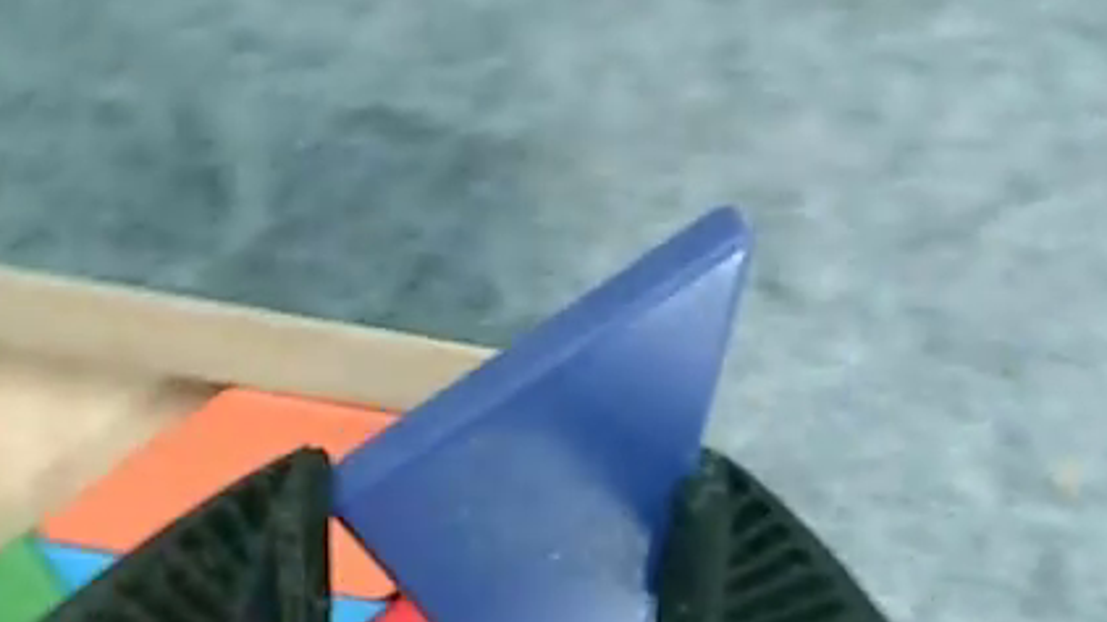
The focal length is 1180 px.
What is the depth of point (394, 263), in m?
0.164
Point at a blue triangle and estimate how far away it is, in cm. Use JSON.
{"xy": [510, 502], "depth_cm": 11.7}
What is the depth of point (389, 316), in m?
0.164
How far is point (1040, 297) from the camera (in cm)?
15.7
